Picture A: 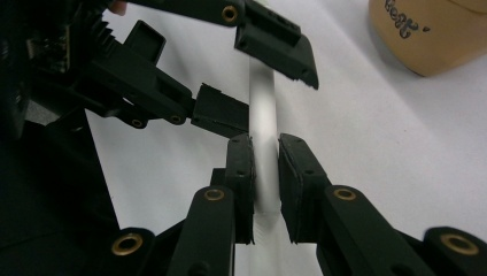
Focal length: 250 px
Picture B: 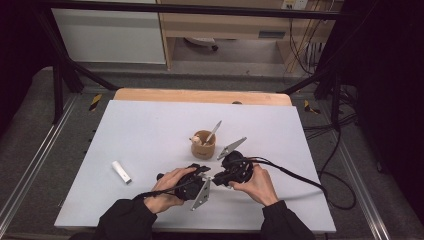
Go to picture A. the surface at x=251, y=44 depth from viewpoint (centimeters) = 9.3
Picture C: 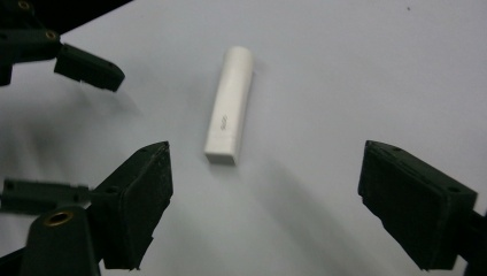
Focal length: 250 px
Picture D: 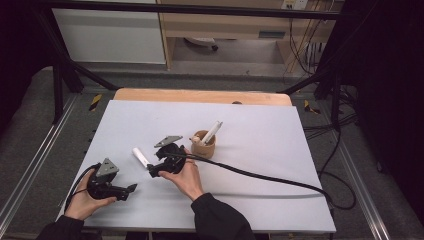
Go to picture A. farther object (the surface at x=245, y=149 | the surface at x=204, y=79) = surface at x=204, y=79
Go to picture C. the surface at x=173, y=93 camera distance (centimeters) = 20.4
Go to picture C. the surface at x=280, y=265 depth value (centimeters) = 13.3
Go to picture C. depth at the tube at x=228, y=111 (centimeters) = 16.5
